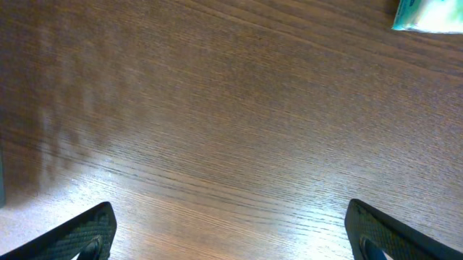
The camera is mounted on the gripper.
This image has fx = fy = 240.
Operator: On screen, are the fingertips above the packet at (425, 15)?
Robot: No.
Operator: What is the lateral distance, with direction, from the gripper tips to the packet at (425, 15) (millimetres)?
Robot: I'd say 104 millimetres to the right.
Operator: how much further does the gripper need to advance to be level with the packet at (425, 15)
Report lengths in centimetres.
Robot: 6.8 centimetres from the fingertips.
